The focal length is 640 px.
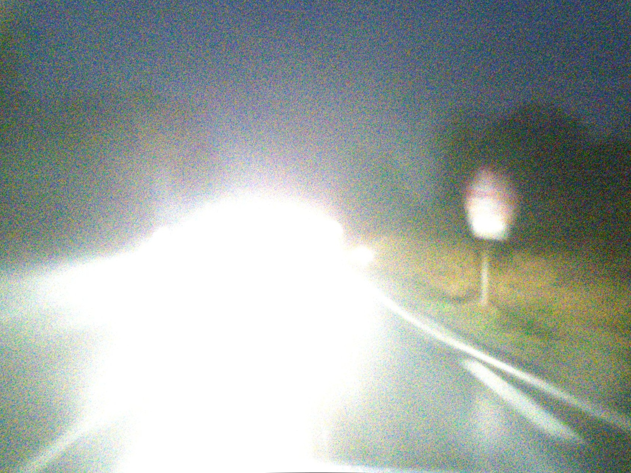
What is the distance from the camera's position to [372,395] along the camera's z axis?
6.27 meters

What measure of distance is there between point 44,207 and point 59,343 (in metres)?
22.0

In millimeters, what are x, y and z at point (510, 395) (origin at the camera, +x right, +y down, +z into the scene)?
(1947, 1509, 6349)

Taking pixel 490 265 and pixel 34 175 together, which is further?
pixel 34 175

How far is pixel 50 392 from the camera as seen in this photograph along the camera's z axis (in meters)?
6.29

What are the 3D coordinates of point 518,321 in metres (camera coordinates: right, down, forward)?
(3.99, 1.60, 12.55)

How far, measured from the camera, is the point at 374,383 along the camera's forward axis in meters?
7.04

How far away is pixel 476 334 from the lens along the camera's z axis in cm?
1073

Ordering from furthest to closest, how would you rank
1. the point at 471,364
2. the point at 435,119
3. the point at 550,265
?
the point at 550,265 → the point at 435,119 → the point at 471,364

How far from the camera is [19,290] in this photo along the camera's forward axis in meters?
19.1

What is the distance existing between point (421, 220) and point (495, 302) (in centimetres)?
368

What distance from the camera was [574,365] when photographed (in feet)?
26.8

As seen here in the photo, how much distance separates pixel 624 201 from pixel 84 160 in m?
37.5

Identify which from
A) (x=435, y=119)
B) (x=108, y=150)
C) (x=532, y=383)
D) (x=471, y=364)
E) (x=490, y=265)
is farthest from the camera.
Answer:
(x=108, y=150)

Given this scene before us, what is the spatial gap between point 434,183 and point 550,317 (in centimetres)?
358

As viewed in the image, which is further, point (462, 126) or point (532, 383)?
point (462, 126)

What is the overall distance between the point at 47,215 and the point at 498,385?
87.0 ft

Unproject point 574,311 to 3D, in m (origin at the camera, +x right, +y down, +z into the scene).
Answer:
(5.32, 1.46, 13.06)

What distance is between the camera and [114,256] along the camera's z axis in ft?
111

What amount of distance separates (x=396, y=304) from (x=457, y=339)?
16.8 feet

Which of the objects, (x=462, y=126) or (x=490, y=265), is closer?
(x=462, y=126)

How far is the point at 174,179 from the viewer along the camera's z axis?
3604 centimetres

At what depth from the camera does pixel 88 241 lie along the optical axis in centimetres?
3331
